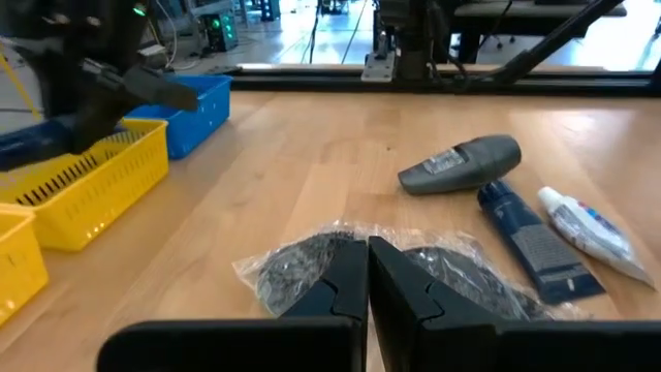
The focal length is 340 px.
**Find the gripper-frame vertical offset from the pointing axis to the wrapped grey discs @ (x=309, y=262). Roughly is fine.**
0.08 m down.

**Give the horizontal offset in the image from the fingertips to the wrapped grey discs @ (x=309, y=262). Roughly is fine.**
0.03 m left.

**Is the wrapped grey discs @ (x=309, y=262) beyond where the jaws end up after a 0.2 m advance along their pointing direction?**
No.

